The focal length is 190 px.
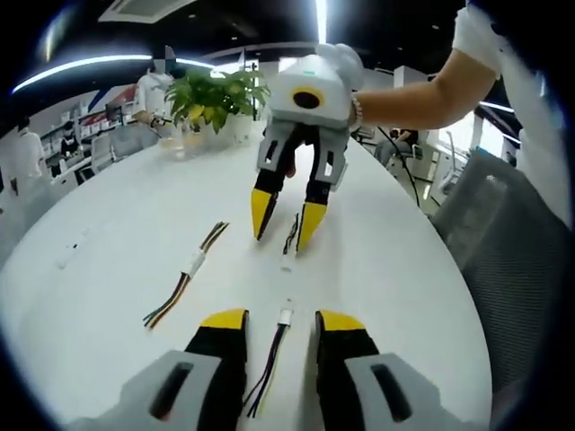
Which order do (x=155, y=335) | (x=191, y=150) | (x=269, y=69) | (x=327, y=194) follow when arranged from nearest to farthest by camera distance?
(x=155, y=335) → (x=327, y=194) → (x=191, y=150) → (x=269, y=69)

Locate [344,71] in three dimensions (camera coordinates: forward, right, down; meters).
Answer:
(0.122, 0.052, -0.134)

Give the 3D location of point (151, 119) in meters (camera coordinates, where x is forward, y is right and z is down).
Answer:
(0.866, -0.872, -0.671)

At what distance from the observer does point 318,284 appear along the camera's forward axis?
0.166 metres

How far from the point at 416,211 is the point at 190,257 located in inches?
14.31

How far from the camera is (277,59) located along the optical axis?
3756 mm

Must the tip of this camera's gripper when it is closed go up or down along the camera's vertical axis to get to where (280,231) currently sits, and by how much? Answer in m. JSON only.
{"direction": "up", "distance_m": 0.041}

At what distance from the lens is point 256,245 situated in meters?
0.208

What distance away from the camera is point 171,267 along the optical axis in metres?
0.173

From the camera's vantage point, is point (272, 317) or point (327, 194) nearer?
point (272, 317)

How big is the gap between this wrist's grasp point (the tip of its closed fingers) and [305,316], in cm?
3.4

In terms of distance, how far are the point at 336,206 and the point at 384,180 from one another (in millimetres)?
208

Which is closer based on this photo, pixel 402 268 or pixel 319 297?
pixel 319 297

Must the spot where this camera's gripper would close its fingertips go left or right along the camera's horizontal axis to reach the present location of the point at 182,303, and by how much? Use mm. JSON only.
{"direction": "left", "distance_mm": 88}

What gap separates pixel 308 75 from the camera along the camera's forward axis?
0.118m

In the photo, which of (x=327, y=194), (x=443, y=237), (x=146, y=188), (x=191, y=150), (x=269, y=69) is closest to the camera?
(x=327, y=194)

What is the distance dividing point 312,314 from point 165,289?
13.7cm

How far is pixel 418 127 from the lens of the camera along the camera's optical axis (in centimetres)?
21.4

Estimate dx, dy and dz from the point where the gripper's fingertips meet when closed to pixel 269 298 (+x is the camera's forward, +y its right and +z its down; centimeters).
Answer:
(2.9, -1.1, 1.4)

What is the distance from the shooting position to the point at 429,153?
8.481 feet

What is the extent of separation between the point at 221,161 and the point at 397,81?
5.451 metres

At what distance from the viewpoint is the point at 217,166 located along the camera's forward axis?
441 millimetres

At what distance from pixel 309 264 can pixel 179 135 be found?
70.6cm

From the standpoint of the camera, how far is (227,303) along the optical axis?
0.144 meters

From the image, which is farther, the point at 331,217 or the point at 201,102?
the point at 201,102

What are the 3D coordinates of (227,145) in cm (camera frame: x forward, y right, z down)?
(60.2, -20.2, -27.2)

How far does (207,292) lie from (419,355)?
19.3 cm
